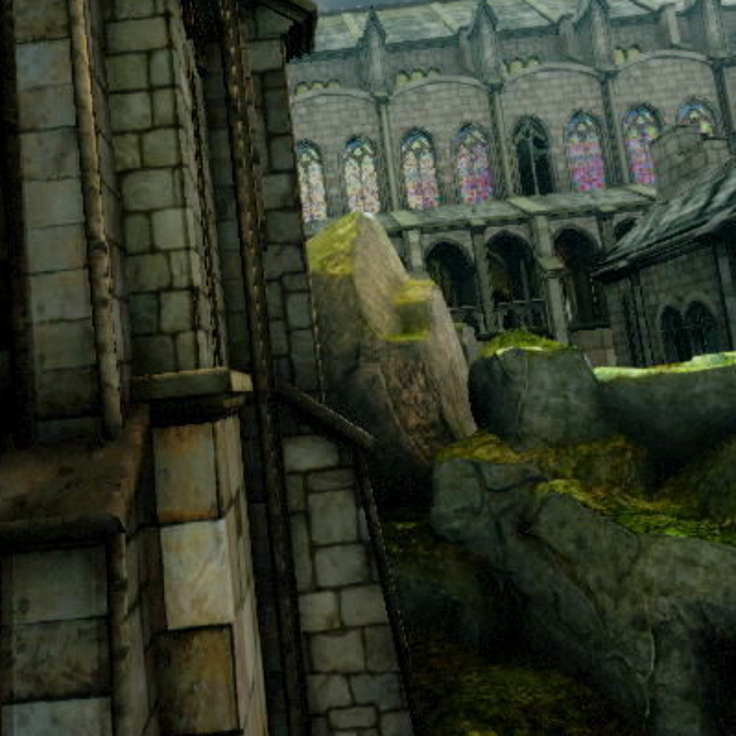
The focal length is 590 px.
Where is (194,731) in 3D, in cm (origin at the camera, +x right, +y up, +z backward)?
(-106, -217, -356)

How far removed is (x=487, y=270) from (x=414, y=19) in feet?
69.0

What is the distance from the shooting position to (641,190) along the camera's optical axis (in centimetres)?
3081

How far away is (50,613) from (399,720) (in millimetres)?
3604

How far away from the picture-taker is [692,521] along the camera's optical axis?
19.2 feet

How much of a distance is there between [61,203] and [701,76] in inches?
1529

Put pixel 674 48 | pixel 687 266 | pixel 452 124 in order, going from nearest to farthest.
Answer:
pixel 687 266 → pixel 452 124 → pixel 674 48

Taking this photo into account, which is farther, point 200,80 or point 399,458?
point 399,458

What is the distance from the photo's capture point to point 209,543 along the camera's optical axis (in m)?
3.61

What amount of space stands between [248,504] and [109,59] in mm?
3640

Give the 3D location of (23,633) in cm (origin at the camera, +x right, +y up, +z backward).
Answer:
(-175, -134, -285)

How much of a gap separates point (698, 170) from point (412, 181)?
103ft

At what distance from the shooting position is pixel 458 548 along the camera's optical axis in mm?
7161

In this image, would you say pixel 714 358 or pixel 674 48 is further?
pixel 674 48

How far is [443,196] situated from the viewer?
31.6 metres

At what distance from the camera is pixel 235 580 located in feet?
12.7

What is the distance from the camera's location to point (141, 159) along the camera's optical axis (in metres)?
3.71

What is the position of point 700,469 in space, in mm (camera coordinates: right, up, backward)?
(3161, -957, -6369)

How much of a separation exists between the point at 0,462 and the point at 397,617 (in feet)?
11.9

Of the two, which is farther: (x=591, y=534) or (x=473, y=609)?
(x=473, y=609)

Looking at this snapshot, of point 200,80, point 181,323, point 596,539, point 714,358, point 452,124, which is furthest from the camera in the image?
point 452,124

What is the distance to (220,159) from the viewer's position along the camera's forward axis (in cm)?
525

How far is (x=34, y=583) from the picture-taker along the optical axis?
2.88 m
